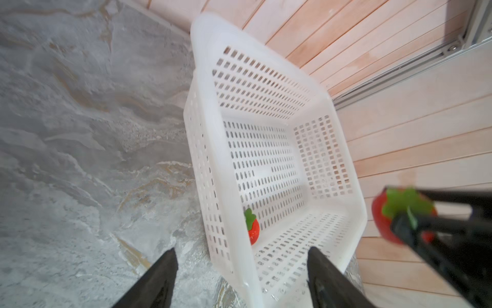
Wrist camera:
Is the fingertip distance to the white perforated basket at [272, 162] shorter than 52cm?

Yes

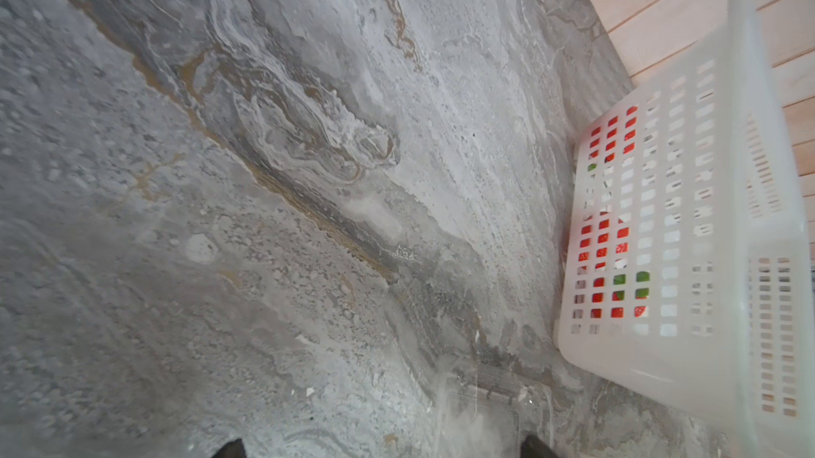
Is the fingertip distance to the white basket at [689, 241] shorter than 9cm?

No

